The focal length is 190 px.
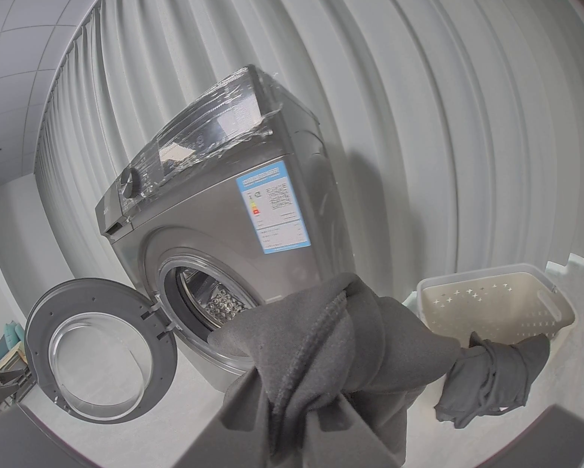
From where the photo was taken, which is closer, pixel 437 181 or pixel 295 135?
pixel 295 135

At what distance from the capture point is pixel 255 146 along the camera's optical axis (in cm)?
21.9

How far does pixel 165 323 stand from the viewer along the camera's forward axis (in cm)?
46.8

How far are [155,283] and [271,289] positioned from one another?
369mm

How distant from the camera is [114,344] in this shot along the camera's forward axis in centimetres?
34.7

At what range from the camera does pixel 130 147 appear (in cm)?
88.6

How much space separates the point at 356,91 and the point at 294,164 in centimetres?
57.4

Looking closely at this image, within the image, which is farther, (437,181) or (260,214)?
(437,181)

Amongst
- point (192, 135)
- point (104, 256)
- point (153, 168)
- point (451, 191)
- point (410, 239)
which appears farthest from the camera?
point (104, 256)

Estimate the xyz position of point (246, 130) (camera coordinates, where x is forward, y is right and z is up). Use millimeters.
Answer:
(205, -50, 117)

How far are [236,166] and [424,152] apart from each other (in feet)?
2.323

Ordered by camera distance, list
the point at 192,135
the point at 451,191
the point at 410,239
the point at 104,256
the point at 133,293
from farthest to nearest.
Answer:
the point at 104,256 → the point at 410,239 → the point at 451,191 → the point at 133,293 → the point at 192,135

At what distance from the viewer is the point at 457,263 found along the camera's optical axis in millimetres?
712

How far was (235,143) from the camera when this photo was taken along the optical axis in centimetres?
21.7

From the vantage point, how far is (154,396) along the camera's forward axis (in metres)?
0.385

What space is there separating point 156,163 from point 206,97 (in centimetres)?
13.9

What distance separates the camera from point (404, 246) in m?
0.743

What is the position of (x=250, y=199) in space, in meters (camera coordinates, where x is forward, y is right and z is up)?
(0.248, -0.053, 0.045)

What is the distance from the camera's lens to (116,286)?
384 mm

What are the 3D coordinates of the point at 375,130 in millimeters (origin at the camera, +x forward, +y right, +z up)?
(609, 287, 358)

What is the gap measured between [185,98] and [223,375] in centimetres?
118.5

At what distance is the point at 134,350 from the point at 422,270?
3.697ft

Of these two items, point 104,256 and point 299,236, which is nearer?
point 299,236
